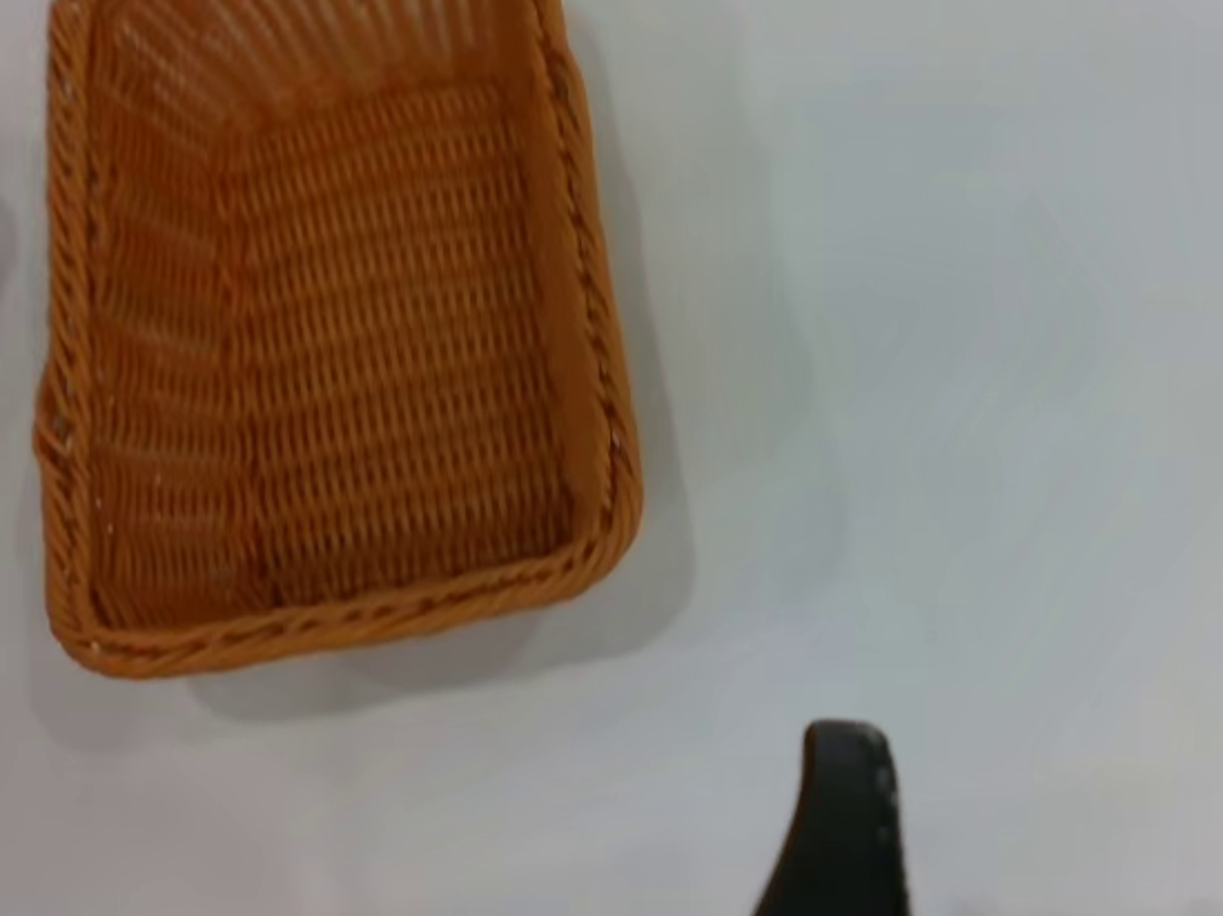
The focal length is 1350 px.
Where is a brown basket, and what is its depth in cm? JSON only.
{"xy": [324, 279], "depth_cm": 56.8}
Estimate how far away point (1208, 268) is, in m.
0.528
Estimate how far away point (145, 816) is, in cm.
50.0
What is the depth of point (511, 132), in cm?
58.5
